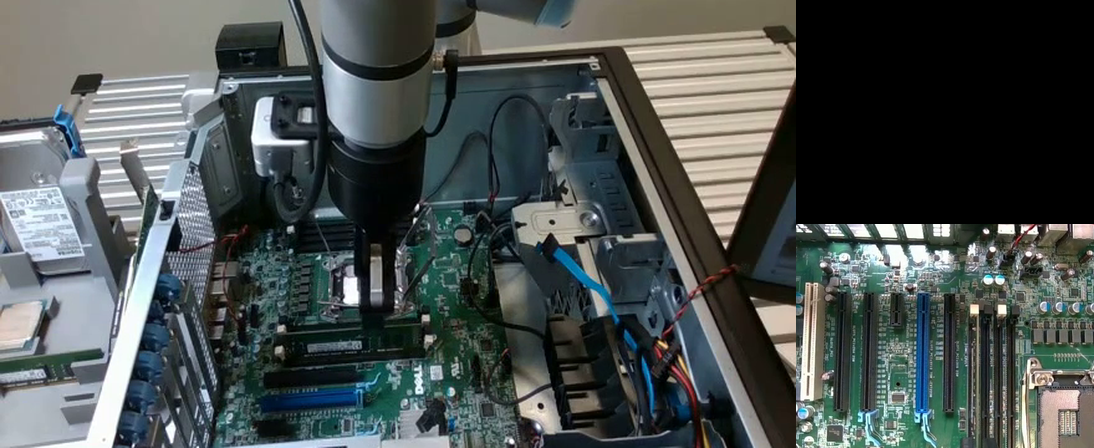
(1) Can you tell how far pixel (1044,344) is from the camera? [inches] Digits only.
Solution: 8.2
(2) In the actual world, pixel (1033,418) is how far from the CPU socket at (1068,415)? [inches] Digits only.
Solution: 1.1
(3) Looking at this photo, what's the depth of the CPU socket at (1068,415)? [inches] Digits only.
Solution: 8.0
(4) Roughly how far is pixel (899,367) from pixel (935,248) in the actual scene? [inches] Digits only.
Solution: 4.0
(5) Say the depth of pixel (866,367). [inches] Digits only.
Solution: 8.0
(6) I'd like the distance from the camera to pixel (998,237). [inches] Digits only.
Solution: 8.2
